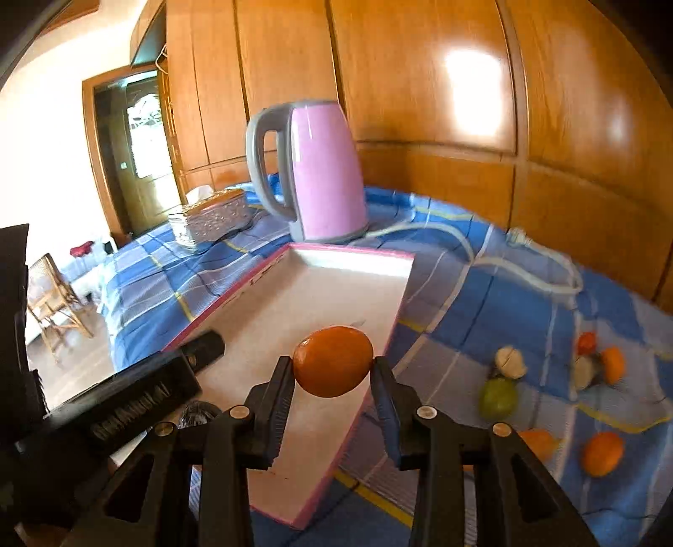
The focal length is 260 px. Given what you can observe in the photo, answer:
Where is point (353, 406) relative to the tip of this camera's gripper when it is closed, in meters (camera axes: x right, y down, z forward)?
(0.016, 0.049, 0.053)

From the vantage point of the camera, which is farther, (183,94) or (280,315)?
(183,94)

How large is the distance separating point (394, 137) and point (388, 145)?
23mm

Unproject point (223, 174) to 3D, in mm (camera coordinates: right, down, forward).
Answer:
(-447, -493, 929)

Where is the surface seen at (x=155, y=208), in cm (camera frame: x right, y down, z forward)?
(-278.5, -134.8, 326.2)

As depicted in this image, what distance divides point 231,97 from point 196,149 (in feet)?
1.405

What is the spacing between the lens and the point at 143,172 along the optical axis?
2.939 m

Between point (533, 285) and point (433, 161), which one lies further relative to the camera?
point (433, 161)

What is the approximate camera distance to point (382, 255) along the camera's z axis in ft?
1.033

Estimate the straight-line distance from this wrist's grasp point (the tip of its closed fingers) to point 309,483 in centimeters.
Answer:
8.7

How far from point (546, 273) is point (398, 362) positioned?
0.936 ft

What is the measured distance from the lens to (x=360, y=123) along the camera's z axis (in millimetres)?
480

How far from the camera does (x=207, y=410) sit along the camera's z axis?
0.531ft

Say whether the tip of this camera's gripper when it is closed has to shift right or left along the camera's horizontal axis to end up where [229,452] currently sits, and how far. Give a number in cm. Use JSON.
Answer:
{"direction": "left", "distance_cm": 2.9}

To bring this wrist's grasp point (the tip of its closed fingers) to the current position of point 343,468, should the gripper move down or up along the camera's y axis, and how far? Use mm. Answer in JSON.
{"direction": "down", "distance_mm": 80}

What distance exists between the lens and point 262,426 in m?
0.072

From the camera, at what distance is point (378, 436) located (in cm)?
16.2

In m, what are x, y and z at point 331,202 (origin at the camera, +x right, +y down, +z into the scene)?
(0.001, -0.142, 0.386)

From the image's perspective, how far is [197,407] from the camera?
0.161m

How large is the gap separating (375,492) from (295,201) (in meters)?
0.384

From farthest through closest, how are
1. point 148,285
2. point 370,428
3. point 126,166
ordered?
point 126,166, point 148,285, point 370,428

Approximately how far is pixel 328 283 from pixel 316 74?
53.4 centimetres

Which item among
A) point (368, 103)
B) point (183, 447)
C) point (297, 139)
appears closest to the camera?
point (183, 447)

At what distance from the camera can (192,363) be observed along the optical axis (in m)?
0.120

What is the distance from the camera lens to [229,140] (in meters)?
0.786

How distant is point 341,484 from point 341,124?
437 millimetres

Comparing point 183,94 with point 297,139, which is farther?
point 183,94
